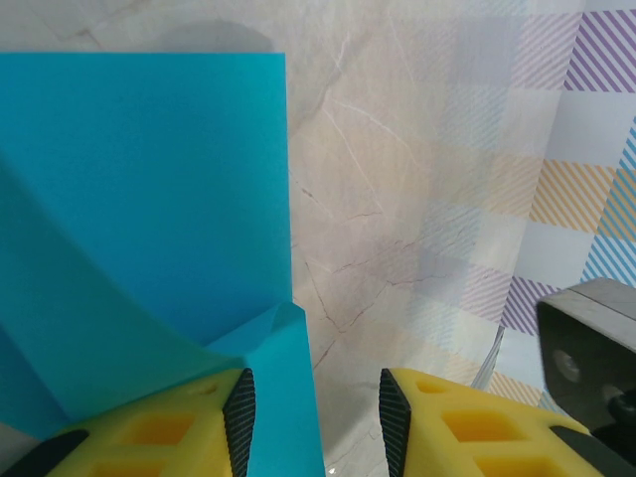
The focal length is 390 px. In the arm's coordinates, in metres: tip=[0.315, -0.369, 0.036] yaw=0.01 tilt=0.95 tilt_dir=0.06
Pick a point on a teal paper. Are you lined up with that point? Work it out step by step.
Teal paper: at (146, 257)
Where the gripper would land, going straight down: (276, 367)
Offset right in the image ≈ -0.026 m
Offset up in the image ≈ 0.040 m
Image right, in the arm's axes = (cos(yaw), sin(yaw)) = (cos(0.01), sin(0.01)) = (1.000, 0.010)
Image up, in the arm's axes = (-sin(yaw), cos(yaw)) = (-0.010, 1.000)
Move = offset right × image right + offset up × image up = -0.026 × (1.000, 0.010) + 0.040 × (-0.010, 1.000) = (-0.026, 0.040) m
Goal = tip + move = (0.315, -0.369) + (-0.026, 0.040) = (0.289, -0.329) m
Distance to move = √((-0.026)² + 0.040²) = 0.048 m
Lined up (within 0.02 m)? 0.048 ≥ 0.02, so no
